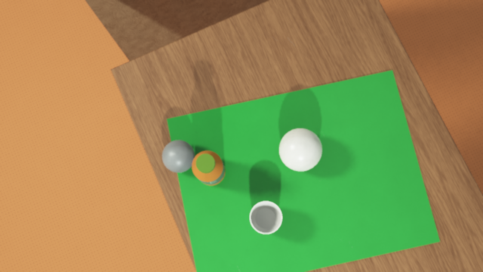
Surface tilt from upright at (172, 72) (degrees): 90 deg
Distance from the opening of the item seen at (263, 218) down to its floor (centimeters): 5.0 centimeters
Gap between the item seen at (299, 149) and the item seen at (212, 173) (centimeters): 9.8 centimeters
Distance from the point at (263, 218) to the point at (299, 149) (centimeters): 14.2 centimeters
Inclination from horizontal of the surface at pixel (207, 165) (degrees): 0 deg
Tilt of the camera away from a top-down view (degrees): 10 deg
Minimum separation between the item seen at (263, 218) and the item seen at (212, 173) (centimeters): 7.4 centimeters
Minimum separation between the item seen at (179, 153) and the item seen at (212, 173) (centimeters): 0.6 centimeters
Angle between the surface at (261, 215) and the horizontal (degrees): 1 deg
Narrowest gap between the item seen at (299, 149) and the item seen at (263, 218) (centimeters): 6.7 centimeters
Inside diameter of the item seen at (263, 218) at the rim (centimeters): 5.1 centimeters
